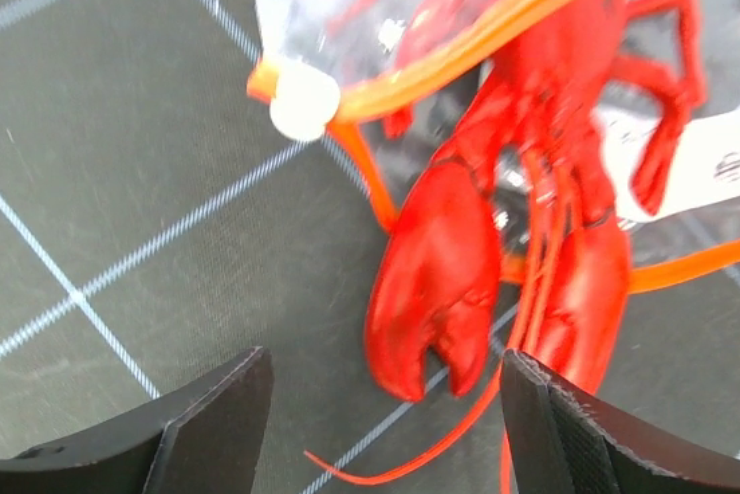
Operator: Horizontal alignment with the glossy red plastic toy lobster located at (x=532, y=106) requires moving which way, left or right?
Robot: right
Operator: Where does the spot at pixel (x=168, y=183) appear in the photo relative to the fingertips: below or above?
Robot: above
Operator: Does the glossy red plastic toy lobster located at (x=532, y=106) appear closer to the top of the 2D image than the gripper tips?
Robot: yes
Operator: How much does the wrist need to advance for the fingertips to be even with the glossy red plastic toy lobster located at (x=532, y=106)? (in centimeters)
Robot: 8.5
